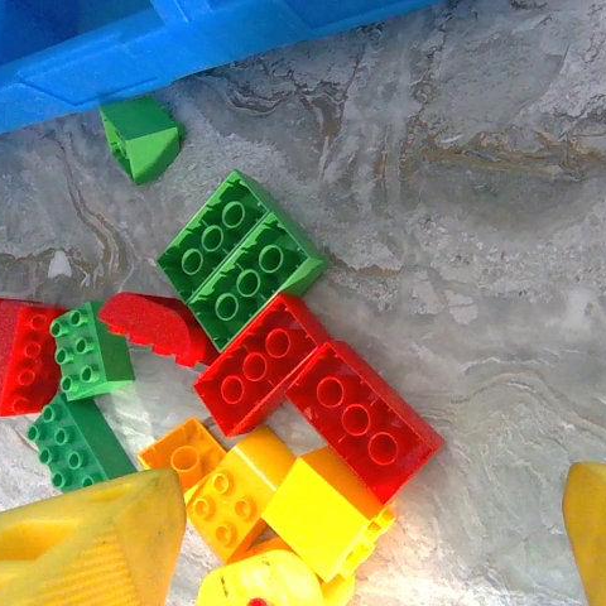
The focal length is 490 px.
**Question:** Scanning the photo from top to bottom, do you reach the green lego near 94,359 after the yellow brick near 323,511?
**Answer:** no

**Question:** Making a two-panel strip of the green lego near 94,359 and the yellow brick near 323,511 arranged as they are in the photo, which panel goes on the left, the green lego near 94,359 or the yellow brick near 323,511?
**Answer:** the green lego

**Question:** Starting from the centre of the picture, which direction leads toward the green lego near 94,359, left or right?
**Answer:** left

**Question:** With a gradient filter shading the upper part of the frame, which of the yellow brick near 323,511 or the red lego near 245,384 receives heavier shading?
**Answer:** the red lego

